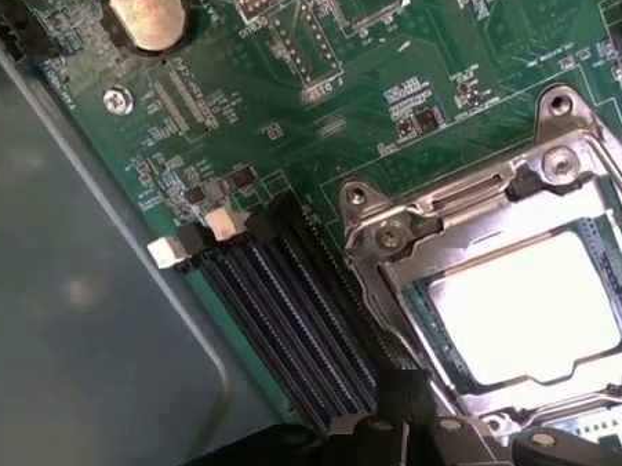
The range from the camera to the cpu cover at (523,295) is five inches.
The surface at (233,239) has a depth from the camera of six inches.
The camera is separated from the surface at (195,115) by six inches.
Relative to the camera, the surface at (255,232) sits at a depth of five inches.
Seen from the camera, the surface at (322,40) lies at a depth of five inches.
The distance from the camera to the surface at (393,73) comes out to five inches.
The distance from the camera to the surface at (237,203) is six inches.
